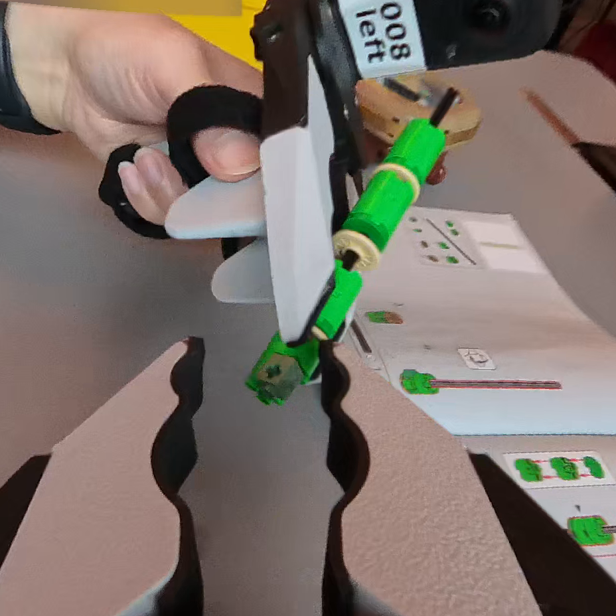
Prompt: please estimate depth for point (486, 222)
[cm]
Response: Approximately 40.8 centimeters.

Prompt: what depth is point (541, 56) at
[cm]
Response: It's roughly 77.4 centimeters from the lens.

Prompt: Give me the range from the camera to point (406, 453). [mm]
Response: I'd estimate 92 millimeters.

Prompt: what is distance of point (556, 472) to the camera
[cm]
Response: 24.0 centimeters.

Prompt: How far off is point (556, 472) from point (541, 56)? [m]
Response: Looks like 0.683 meters.

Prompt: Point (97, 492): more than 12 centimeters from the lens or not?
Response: No.

